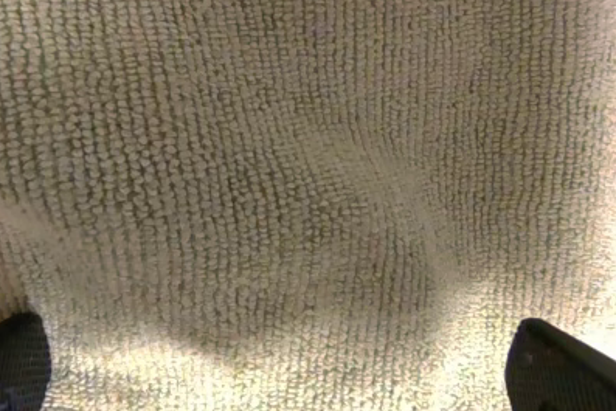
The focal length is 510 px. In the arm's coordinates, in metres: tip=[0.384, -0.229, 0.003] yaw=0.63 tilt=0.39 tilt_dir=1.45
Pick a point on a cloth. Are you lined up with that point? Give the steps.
Cloth: at (290, 129)
Going straight down, the gripper lands at: (261, 332)
Offset right in the image ≈ 0.004 m
Offset up in the image ≈ 0.040 m
Image right, in the arm's axes = (cos(yaw), sin(yaw)) = (cos(0.63), sin(0.63)) = (0.808, 0.589)
Image up, in the arm's axes = (-sin(yaw), cos(yaw)) = (-0.589, 0.808)
Move = offset right · image right + offset up · image up = 0.004 · (0.808, 0.589) + 0.040 · (-0.589, 0.808) = (-0.020, 0.035) m
Target = tip + move = (0.384, -0.229) + (-0.020, 0.035) = (0.364, -0.194) m
Length of the move = √((-0.020)² + 0.035²) = 0.040 m
Lined up (within 0.02 m)? 0.040 ≥ 0.02, so no
